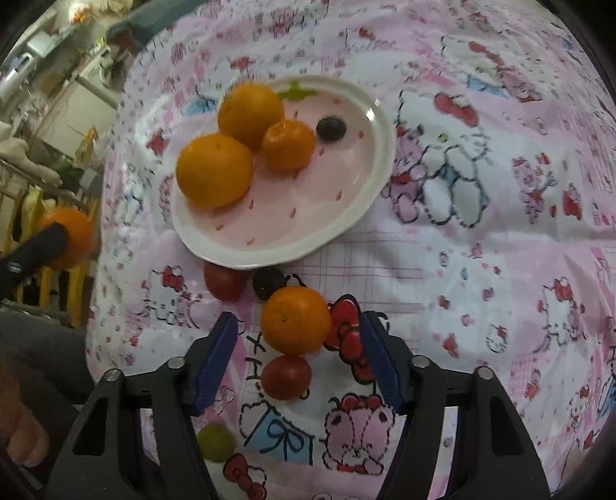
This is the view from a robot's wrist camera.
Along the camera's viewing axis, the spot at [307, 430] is 0.126 m out.
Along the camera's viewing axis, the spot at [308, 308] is 0.132 m out.
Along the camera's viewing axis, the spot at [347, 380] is 0.132 m out.
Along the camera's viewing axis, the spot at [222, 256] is 0.159 m out.
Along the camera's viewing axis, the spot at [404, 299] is 0.134 m out.
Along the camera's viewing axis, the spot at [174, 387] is 0.062 m out.
